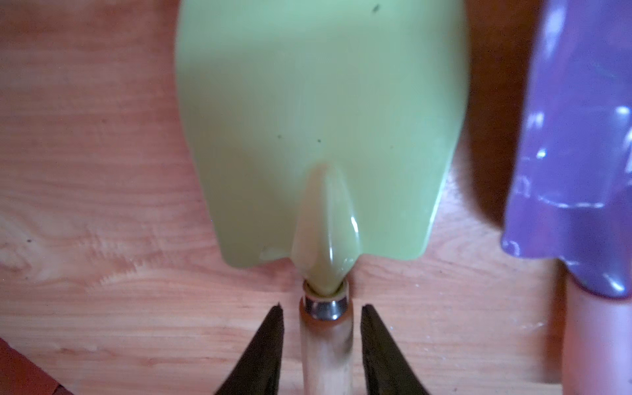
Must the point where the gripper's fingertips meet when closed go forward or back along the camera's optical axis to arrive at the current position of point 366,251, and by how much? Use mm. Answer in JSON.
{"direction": "back", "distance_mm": 19}

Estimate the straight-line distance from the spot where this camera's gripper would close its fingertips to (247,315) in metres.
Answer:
0.042

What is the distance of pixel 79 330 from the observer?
0.133 m

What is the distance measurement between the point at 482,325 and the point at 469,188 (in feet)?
0.244

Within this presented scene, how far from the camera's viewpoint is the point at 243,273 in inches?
3.88

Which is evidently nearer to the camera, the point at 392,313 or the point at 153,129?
the point at 153,129

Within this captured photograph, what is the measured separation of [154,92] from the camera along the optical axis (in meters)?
0.065

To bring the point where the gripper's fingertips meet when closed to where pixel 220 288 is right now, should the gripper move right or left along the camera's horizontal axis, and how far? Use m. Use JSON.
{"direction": "left", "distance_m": 0.047}

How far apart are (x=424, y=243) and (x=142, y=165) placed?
0.327 ft

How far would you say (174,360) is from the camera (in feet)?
0.466

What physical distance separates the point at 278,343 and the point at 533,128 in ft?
0.354

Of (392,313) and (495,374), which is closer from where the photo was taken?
(392,313)

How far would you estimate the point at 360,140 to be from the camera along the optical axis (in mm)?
60

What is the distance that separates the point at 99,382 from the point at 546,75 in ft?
0.974

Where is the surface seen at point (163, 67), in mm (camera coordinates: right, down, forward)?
(-43, -32, 62)

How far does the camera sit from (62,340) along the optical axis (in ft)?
0.458

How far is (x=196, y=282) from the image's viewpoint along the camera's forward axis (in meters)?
0.104

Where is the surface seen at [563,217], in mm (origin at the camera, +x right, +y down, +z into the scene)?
(79, 8, 72)

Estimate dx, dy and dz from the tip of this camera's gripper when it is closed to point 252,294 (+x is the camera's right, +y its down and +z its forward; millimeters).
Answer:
(-32, -4, 10)

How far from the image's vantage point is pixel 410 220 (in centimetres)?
7.0

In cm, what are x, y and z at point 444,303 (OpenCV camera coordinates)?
(5.6, 4.7, 9.9)

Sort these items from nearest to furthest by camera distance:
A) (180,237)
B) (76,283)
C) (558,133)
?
(558,133) → (180,237) → (76,283)

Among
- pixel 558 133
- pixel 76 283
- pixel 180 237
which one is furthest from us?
pixel 76 283

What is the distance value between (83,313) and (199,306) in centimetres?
7.3

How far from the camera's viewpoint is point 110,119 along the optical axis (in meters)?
0.069

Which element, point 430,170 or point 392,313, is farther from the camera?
point 392,313

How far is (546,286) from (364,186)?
9.1 cm
